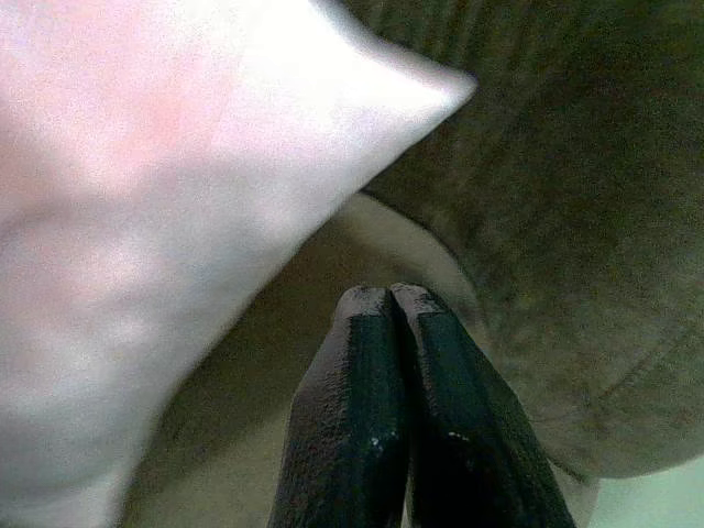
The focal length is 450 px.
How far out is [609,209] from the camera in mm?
305

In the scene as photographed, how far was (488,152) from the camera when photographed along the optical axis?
1.337ft

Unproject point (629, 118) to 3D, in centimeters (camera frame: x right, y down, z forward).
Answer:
(19.1, -9.8, 30.7)

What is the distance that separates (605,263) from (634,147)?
8.1cm

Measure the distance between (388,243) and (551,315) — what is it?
0.645 ft

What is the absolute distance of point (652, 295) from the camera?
0.884 ft

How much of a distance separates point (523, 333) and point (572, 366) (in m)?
0.052

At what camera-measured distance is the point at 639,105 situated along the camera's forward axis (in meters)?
0.304

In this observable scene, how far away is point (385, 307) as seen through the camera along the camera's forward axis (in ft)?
0.274

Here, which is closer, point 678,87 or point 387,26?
point 678,87

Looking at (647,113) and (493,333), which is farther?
(493,333)

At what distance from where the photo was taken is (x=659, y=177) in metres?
0.283

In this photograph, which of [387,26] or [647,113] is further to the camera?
[387,26]

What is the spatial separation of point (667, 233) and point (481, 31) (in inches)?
9.03

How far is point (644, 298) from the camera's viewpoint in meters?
0.273

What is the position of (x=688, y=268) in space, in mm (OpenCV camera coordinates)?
(194, 5, 258)

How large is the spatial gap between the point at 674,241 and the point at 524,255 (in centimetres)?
11.7

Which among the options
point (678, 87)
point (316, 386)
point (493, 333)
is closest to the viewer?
point (316, 386)

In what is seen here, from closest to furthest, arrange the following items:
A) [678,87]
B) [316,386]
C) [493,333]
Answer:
[316,386]
[678,87]
[493,333]

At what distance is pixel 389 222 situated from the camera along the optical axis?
1.662ft

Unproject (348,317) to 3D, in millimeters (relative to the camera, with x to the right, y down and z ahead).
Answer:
(-1, 10, 77)

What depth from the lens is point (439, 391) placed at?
6.3 centimetres

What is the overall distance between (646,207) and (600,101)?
0.094 metres
